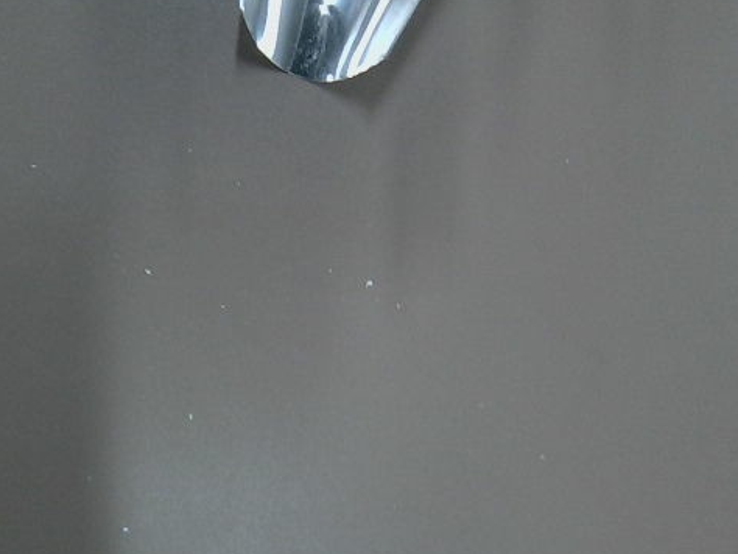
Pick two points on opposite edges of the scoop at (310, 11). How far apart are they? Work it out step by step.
True size ≈ 7.4 cm
Edge pixels: (243, 11), (413, 11)
Size in pixels = 413 - 243 = 170 px
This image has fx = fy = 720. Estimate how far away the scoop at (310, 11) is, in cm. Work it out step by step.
Distance from the camera = focal length * true size / size in pixels = 720 * 7.4 / 170 = 31.3 cm
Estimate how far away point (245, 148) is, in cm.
33.2
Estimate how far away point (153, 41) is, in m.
0.325
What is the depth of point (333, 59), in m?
0.323
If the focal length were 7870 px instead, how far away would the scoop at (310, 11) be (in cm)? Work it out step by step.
Distance from the camera = focal length * true size / size in pixels = 7870 * 7.4 / 170 = 342.6 cm
